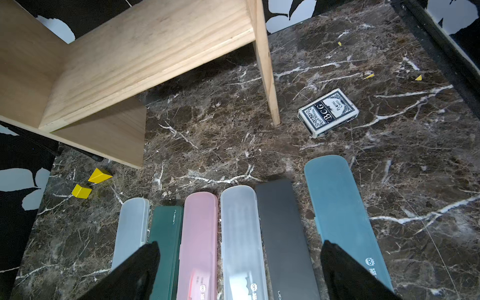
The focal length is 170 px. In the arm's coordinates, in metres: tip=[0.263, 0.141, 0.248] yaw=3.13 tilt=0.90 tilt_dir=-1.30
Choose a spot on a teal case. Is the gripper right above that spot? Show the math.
Teal case: pixel (344, 227)
Where the gripper would land: (281, 236)
Offset right in the picture ≈ 0.098 m
Offset up in the picture ≈ 0.013 m
Picture right, in the arm's axes = (cos(yaw), sin(yaw)) = (cos(3.13), sin(3.13)) = (-1.000, 0.012)
Picture up, in the arm's axes = (-sin(yaw), cos(yaw)) = (-0.012, -1.000)
Move = offset right * picture right + offset up * picture up = 0.098 * (-1.000, 0.012) + 0.013 * (-0.012, -1.000) = (-0.098, -0.012) m
Target = tip + move = (0.263, 0.141) + (-0.098, -0.012) = (0.165, 0.129) m
Length of the move = sqrt((-0.098)^2 + (-0.012)^2) = 0.099 m
Lined up (within 0.02 m)? 0.099 >= 0.02, so no
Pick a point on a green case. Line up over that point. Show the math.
Green case: pixel (165, 230)
Where the gripper would land: (281, 236)
Offset right in the picture ≈ -0.240 m
Offset up in the picture ≈ 0.006 m
Picture right, in the arm's axes = (cos(yaw), sin(yaw)) = (cos(3.13), sin(3.13)) = (-1.000, 0.012)
Picture up, in the arm's axes = (-sin(yaw), cos(yaw)) = (-0.012, -1.000)
Move = offset right * picture right + offset up * picture up = -0.240 * (-1.000, 0.012) + 0.006 * (-0.012, -1.000) = (0.240, -0.009) m
Target = tip + move = (0.263, 0.141) + (0.240, -0.009) = (0.503, 0.132) m
Length of the move = sqrt(0.240^2 + (-0.009)^2) = 0.240 m
Lined up already (within 0.02 m)? 0.240 >= 0.02, so no
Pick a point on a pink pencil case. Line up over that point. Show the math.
Pink pencil case: pixel (197, 270)
Where the gripper would land: (281, 236)
Offset right in the picture ≈ -0.161 m
Offset up in the picture ≈ -0.058 m
Picture right, in the arm's axes = (cos(yaw), sin(yaw)) = (cos(3.13), sin(3.13)) = (-1.000, 0.012)
Picture up, in the arm's axes = (-sin(yaw), cos(yaw)) = (-0.012, -1.000)
Move = offset right * picture right + offset up * picture up = -0.161 * (-1.000, 0.012) + (-0.058) * (-0.012, -1.000) = (0.162, 0.056) m
Target = tip + move = (0.263, 0.141) + (0.162, 0.056) = (0.425, 0.197) m
Length of the move = sqrt(0.162^2 + 0.056^2) = 0.171 m
Lined up already (within 0.02 m)? 0.171 >= 0.02, so no
